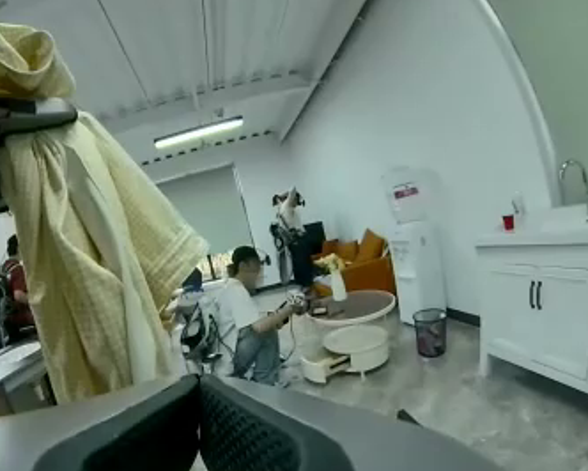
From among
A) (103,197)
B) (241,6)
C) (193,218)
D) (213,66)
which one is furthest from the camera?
(193,218)

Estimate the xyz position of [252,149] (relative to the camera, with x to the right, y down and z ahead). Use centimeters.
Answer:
(-69.9, -156.5, 476.0)

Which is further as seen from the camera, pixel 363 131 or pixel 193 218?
pixel 193 218

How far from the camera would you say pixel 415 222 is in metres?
2.252

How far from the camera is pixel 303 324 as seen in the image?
290.0 cm

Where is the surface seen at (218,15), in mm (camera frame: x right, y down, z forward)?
(-500, -1904, 1892)

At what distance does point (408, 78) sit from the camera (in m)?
2.131

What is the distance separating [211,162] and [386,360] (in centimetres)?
405.8

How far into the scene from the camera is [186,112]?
294.1 cm

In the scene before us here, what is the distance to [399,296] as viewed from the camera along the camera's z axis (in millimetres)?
2439

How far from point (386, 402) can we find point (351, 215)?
8.347ft

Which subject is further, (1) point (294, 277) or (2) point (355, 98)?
(1) point (294, 277)

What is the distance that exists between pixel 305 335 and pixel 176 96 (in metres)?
3.075

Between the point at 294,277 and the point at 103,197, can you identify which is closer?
the point at 103,197

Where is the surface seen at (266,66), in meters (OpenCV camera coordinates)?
(-0.219, -2.009, 2.952)

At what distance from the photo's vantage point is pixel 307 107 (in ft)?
12.964

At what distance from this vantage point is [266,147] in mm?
4823

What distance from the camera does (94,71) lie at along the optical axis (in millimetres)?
1819

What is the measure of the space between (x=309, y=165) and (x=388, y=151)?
6.486 ft

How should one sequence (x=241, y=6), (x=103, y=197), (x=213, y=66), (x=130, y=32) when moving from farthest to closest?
(x=213, y=66) > (x=241, y=6) > (x=130, y=32) > (x=103, y=197)

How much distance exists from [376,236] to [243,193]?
2489mm

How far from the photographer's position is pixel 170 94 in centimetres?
275.4

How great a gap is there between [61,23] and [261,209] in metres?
3.924
